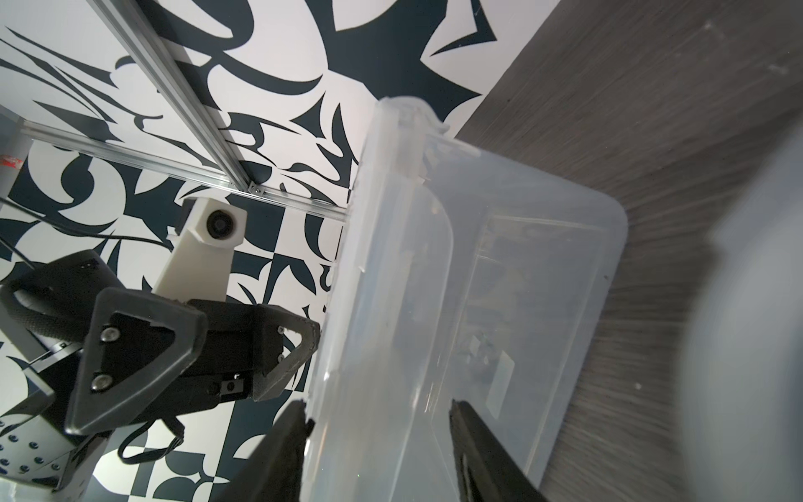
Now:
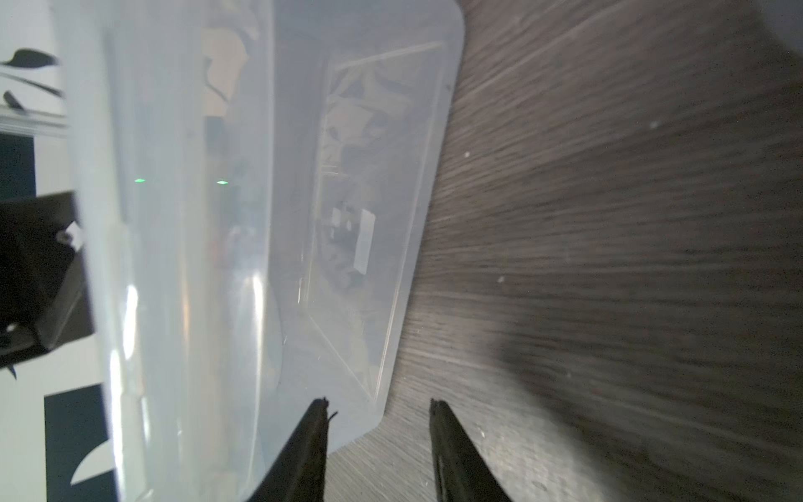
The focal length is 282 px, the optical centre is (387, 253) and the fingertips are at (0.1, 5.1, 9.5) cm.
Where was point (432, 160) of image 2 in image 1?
[583, 339]
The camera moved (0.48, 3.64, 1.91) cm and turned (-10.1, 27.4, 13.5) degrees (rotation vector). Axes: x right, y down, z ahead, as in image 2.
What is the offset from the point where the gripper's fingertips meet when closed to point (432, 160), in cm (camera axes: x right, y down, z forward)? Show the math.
In image 1: (583, 339)
Lens distortion: small, but non-square pixels can throw off triangulation
Estimated depth ≈ 12.4 cm
Right of the camera ≈ 2.0 cm
Down from the camera ≈ -3.8 cm
Offset = (right, down, depth) − fingertips = (2.0, -3.8, 12.4) − (0.1, 5.1, 9.5) = (1.9, -8.9, 2.9) cm
Between the fingers? no
